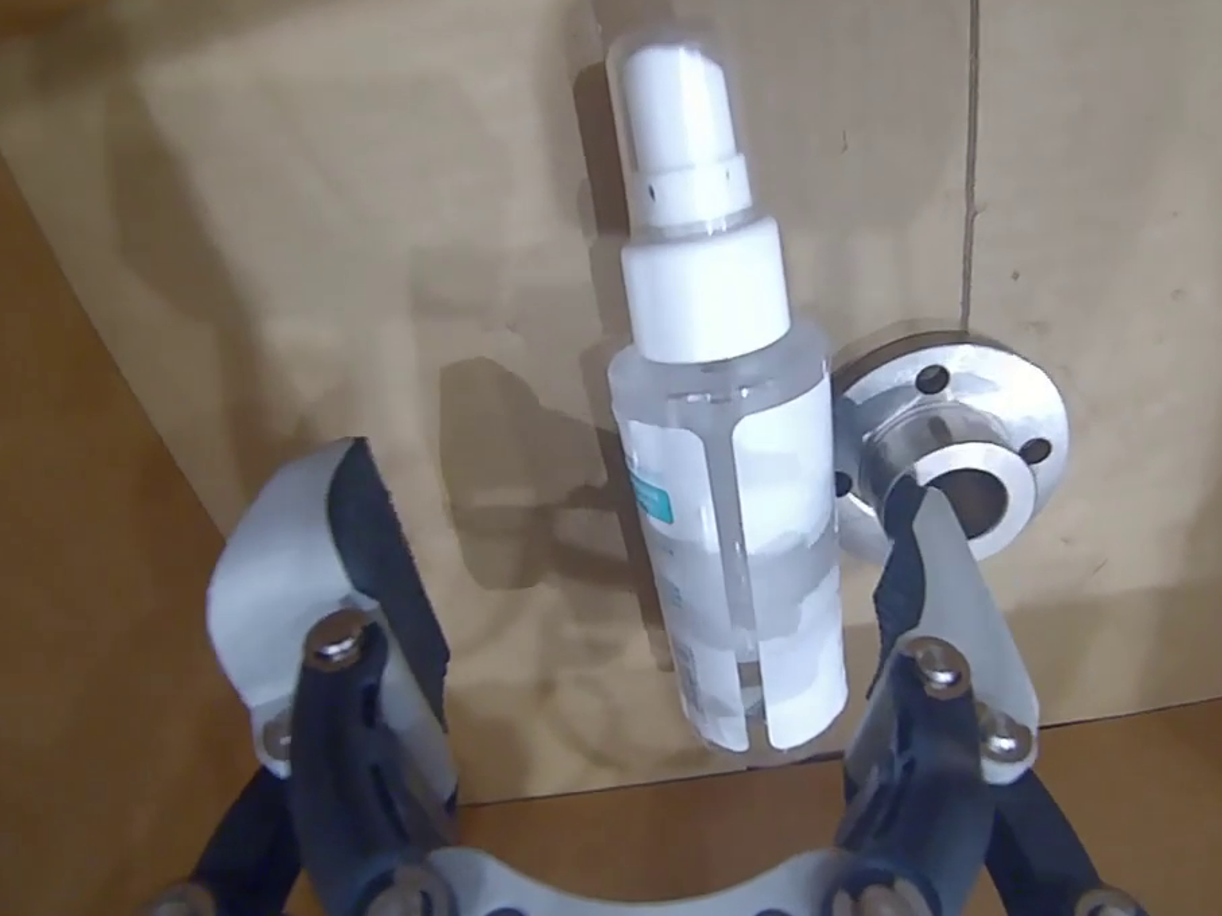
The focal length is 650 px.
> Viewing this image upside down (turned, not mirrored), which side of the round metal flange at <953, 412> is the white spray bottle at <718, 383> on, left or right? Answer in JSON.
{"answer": "right"}
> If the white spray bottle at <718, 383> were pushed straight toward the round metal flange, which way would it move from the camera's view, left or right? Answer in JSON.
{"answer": "right"}
